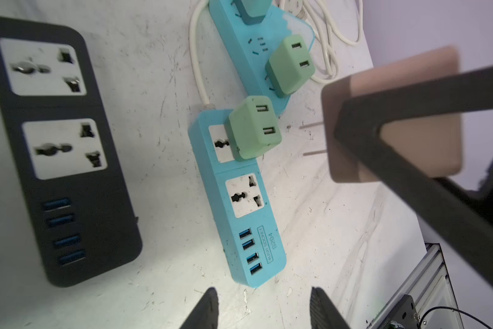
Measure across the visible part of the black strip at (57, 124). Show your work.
True size ≈ 15.8 cm
Edge pixels: (28, 20), (99, 275)
Size in pixels = √((99 − 28)² + (275 − 20)²) = 265 px
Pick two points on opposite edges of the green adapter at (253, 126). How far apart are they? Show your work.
True size ≈ 4.8 cm
Edge pixels: (228, 135), (277, 118)
Size in pixels = √((277 − 228)² + (135 − 118)²) = 52 px
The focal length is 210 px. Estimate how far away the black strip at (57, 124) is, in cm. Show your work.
Depth = focal length × true size ÷ size in pixels = 210 × 15.8 ÷ 265 = 12.5 cm
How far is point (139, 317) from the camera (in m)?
0.161
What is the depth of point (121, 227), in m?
0.140
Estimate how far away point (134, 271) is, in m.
0.165
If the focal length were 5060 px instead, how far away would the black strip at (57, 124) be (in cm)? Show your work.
Depth = focal length × true size ÷ size in pixels = 5060 × 15.8 ÷ 265 = 301.7 cm
